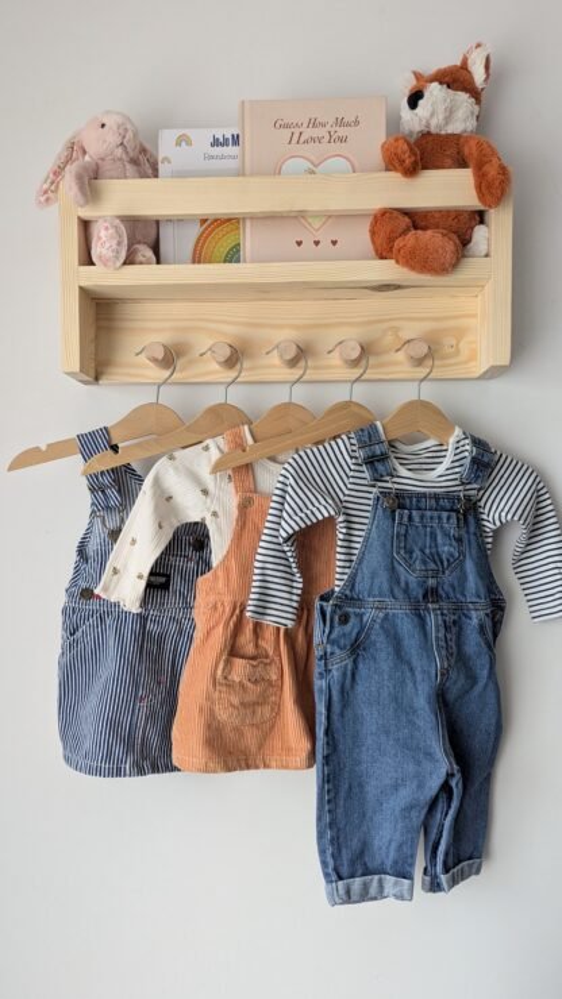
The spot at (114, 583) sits 1.4m from the camera.
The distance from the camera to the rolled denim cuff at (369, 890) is 1.4m.
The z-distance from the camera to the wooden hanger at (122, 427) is 1.5m.
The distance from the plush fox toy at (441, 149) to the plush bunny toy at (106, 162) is 0.4m.
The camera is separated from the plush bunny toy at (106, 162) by 1.4m.
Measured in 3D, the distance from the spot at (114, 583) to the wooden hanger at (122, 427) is 0.2m.
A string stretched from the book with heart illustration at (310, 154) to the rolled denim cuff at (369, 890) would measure 0.9m.
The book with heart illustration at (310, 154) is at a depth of 1.4m.
